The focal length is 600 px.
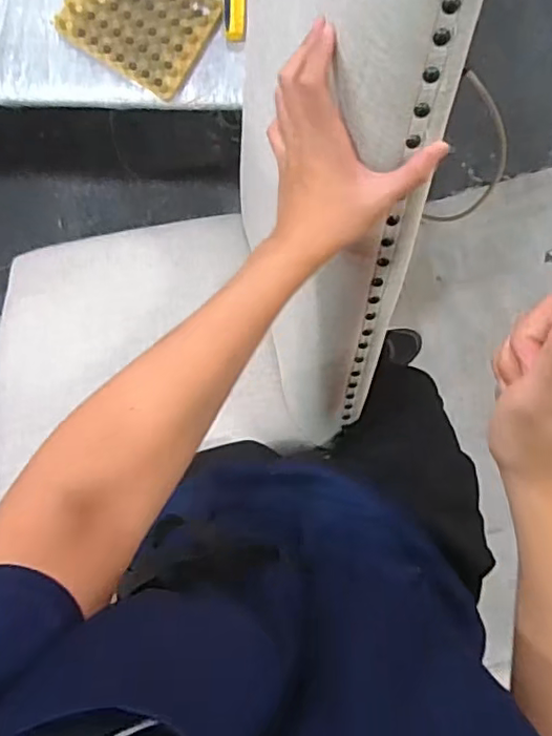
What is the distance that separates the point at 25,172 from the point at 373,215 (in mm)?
1244

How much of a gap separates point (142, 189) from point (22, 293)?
53.8 centimetres

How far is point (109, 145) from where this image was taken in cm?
139.2

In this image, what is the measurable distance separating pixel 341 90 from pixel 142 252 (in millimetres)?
614

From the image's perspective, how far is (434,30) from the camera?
0.369m

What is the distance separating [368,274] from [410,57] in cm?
20.5

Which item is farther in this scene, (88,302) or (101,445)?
(88,302)

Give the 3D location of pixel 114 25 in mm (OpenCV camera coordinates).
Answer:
(-229, -487, 822)

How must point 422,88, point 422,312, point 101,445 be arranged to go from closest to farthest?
point 101,445, point 422,88, point 422,312

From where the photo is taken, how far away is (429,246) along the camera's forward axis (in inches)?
55.52

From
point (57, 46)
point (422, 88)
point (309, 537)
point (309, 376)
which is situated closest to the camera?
point (422, 88)

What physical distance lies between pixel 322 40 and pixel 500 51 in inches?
47.65

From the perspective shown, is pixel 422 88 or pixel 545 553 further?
pixel 422 88

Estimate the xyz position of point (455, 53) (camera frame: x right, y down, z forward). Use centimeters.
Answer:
(11.6, -20.5, 38.0)

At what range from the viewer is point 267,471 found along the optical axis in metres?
0.553

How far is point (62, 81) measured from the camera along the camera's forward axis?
2.861 ft

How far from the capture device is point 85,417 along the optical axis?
353 millimetres

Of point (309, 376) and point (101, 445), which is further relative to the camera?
point (309, 376)

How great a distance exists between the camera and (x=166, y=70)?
2.733 feet

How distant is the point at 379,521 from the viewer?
1.699 feet

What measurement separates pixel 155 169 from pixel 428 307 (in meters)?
0.718

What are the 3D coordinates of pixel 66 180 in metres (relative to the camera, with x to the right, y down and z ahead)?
(-0.508, -0.458, 1.424)

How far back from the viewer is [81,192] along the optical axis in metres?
1.421
